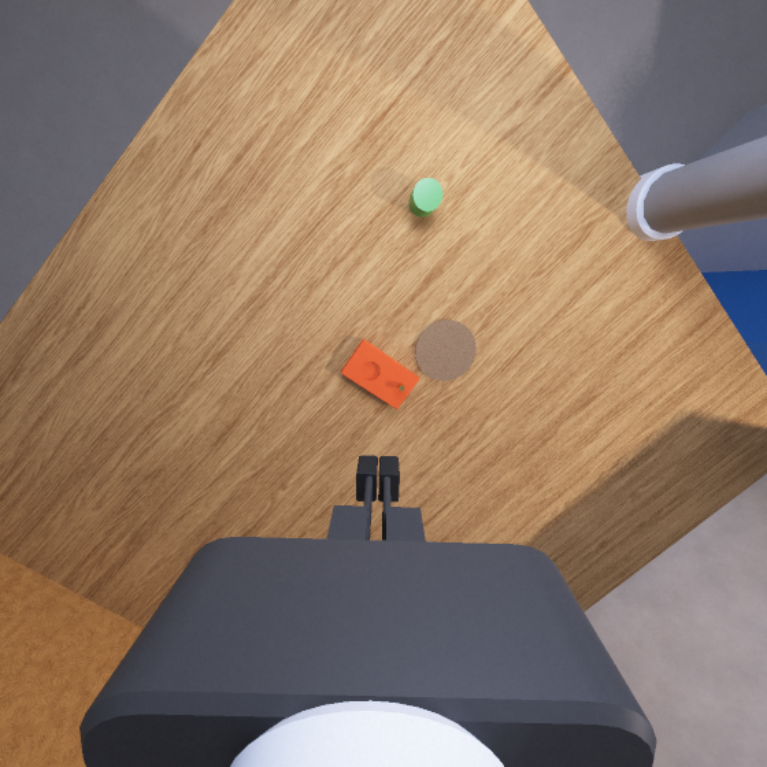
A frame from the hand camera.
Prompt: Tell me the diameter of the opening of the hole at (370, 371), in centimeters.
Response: 2.8

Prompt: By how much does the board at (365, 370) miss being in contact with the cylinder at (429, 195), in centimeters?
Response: 17.6

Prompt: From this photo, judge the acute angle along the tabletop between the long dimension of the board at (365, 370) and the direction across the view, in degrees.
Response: 35

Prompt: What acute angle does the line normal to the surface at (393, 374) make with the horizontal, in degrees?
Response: 90

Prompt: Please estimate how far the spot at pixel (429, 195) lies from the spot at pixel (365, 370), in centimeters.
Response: 23.5

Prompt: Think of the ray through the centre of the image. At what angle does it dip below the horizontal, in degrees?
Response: 73

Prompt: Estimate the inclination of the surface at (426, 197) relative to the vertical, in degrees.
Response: 90

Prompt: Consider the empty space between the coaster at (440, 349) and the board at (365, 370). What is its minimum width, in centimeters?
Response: 1.0

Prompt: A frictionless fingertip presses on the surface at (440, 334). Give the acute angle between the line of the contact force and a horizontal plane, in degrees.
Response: 90

